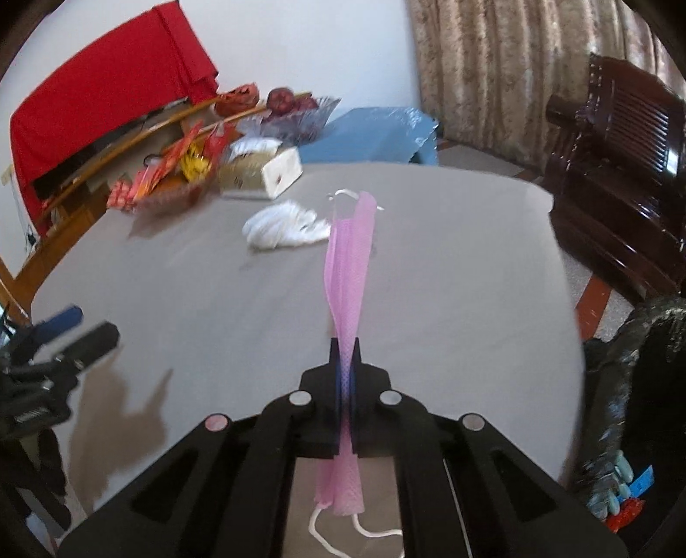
<question>The pink pleated face mask — depth?</question>
<answer>0.132 meters</answer>
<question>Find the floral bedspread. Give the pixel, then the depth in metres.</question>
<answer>no floral bedspread in view</answer>
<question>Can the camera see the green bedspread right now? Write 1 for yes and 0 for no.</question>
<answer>0</answer>
<question>distance camera the spot at [327, 317]</question>
<answer>0.204 meters</answer>
